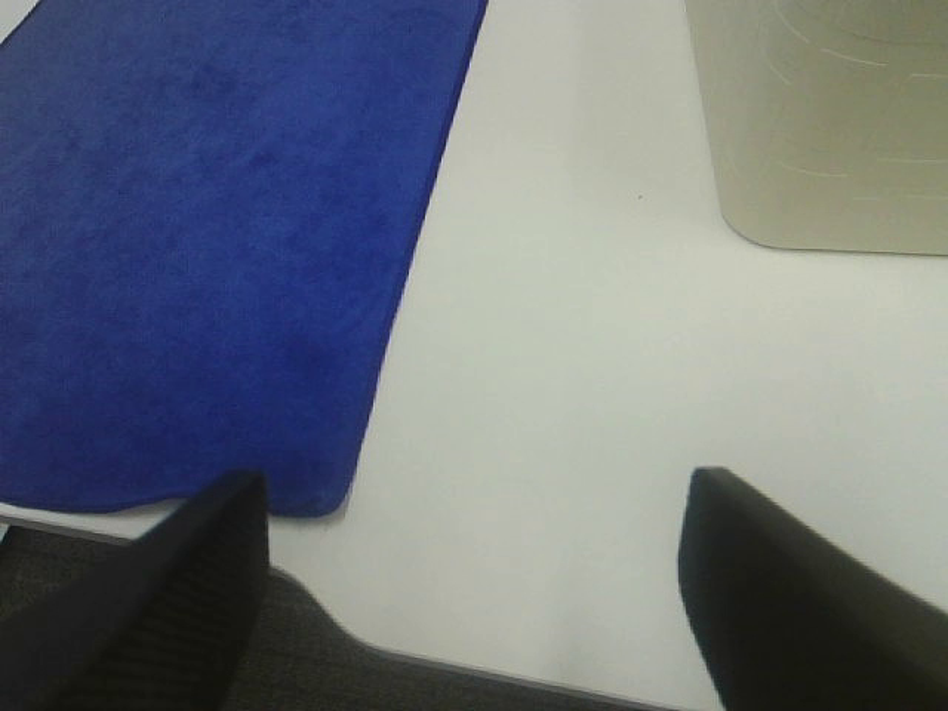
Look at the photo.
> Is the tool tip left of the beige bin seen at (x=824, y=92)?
yes
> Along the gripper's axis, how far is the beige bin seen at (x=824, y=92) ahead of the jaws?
0.232 metres
